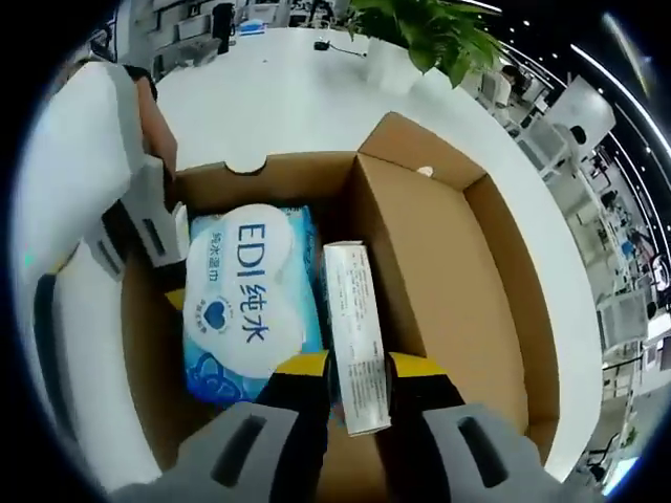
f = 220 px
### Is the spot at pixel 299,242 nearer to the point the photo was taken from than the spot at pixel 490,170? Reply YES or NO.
YES

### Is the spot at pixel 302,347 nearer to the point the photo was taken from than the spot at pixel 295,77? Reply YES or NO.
YES

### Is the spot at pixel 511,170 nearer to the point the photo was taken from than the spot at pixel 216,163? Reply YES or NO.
NO

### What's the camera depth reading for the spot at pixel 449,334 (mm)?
109 mm

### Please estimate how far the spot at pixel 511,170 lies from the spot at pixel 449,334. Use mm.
525 mm

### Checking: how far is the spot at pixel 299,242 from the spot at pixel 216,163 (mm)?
77 mm

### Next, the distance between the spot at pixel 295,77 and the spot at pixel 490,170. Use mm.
466 mm

